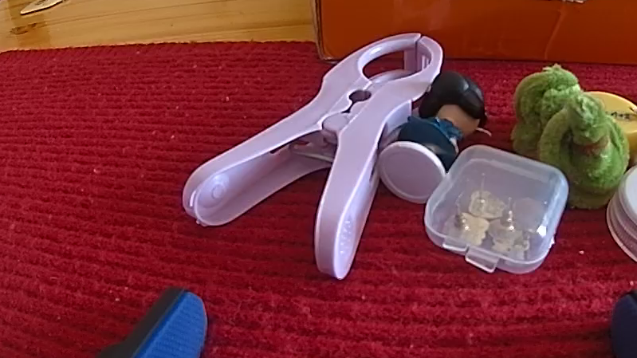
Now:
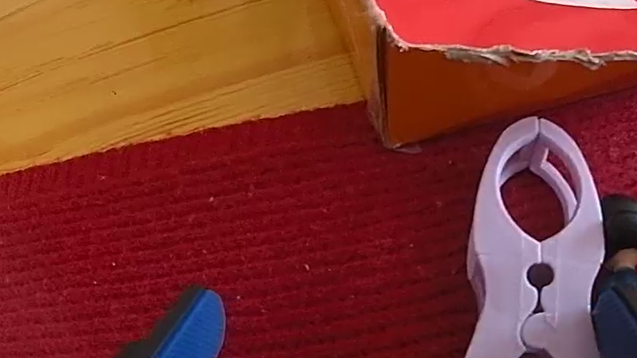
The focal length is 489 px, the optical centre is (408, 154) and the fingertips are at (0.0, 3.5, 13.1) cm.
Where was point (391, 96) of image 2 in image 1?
[323, 14]
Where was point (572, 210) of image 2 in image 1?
[410, 73]
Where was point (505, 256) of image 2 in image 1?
[340, 83]
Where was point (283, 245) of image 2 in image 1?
[222, 90]
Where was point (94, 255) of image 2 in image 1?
[107, 82]
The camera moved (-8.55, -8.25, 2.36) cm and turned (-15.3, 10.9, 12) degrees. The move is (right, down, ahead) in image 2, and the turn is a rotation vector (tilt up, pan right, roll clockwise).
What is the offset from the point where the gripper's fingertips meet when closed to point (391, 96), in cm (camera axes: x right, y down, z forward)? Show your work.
Same point in image 1: (323, 14)
Lens distortion: small
Without the rotation = (323, 14) rotated by (15.3, -10.9, -12) degrees = (157, -120)
Disparity in x = 157 - 391 = -234 px
Pixels from centre = 157 - 408 = -251 px
Depth = (focal length * move right - pixels from centre * move ahead) / disparity = (489 * (-8.55) - (-251) * 2.36) / (-234) = (-4180.95 - (-592.36)) / (-234) = -3588.59 / (-234) = 15.3 cm
Right of the camera = (x - centre x) * depth / focal length = (391 - 408) * 15.3 / 489 = -0.5 cm
Down from the camera = (y - centre y) * depth / focal length = (96 - 154) * 15.3 / 489 = -1.8 cm
Offset = (right, down, depth) - fingertips = (-0.5, -1.8, 15.3) - (0.0, 3.5, 13.1) = (-0.5, -5.3, 2.2) cm
Between the fingers? no
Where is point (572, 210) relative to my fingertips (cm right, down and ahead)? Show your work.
Same point in image 1: (410, 73)
Lens distortion: small
Without the rotation = (410, 73) rotated by (15.3, -10.9, -12) degrees = (278, -62)
Disparity in x = 278 - 572 = -294 px
Pixels from centre = 278 - 408 = -130 px
Depth = (focal length * move right - pixels from centre * move ahead) / disparity = (489 * (-8.55) - (-130) * 2.36) / (-294) = (-4180.95 - (-306.8)) / (-294) = -3874.15 / (-294) = 13.2 cm
Right of the camera ≈ 4.6 cm
Down from the camera ≈ 1.6 cm
Offset = (right, down, depth) - fingertips = (4.6, 1.6, 13.2) - (0.0, 3.5, 13.1) = (4.6, -1.9, 0.1) cm
Between the fingers? no
